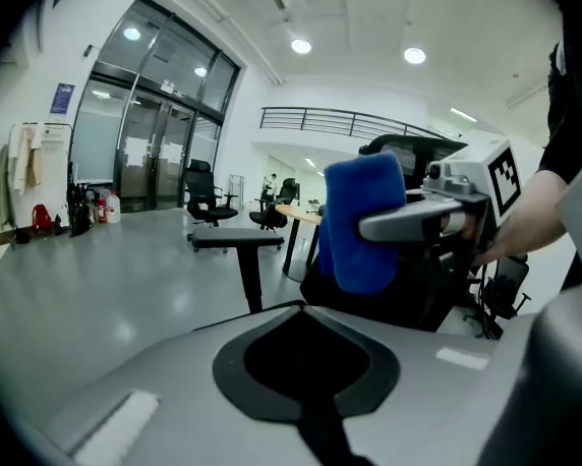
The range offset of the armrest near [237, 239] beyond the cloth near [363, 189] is 25 cm.
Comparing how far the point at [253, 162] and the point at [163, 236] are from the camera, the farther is the point at [253, 162].
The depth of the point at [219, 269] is 160 cm.
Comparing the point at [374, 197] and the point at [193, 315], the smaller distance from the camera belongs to the point at [374, 197].
